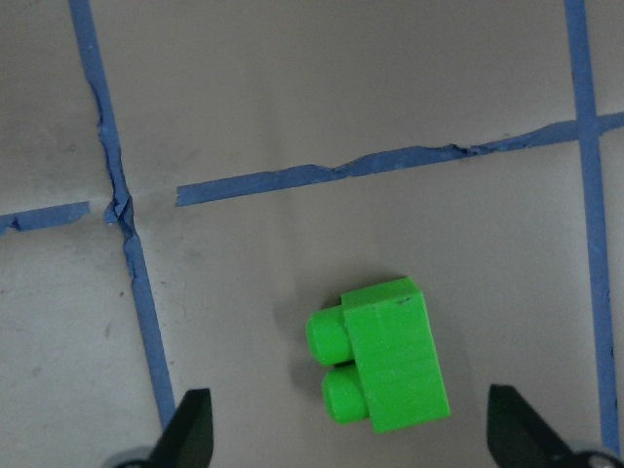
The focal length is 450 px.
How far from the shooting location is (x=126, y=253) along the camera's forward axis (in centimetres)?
23.8

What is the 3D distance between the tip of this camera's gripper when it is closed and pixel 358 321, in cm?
5.2

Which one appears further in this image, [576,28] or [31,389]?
[31,389]

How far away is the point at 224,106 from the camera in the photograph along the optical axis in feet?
0.743

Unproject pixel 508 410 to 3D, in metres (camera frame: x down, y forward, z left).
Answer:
(0.050, 0.129, -0.055)

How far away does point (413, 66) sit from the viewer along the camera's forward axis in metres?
0.223

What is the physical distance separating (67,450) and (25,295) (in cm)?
9.2

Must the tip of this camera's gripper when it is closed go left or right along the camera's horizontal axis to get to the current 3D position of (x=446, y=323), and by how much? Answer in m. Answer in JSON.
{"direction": "right", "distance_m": 0.059}

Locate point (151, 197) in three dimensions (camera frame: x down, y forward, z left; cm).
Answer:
(-1.9, 23.3, 8.4)

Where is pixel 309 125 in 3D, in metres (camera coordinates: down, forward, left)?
(-0.055, 0.228, 0.002)

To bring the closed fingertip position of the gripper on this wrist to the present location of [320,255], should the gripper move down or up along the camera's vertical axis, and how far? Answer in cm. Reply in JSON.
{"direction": "up", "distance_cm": 4.6}

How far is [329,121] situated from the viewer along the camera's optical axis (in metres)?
0.227

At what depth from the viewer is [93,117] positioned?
0.747 feet

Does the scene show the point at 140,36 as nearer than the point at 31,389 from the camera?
Yes

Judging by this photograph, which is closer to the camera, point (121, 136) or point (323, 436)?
point (121, 136)

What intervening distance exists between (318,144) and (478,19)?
0.098 metres

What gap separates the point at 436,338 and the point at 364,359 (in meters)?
0.054

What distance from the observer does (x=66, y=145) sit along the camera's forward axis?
0.230 metres

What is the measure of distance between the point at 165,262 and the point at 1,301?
92 millimetres

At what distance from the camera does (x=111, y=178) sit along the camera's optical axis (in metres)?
0.232

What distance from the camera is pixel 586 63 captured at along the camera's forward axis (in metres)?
0.222

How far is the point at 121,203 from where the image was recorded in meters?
0.234

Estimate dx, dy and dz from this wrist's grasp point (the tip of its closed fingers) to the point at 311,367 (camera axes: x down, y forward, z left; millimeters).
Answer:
(15, 86, 13)

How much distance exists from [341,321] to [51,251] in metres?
0.156

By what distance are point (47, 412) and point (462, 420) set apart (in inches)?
9.08
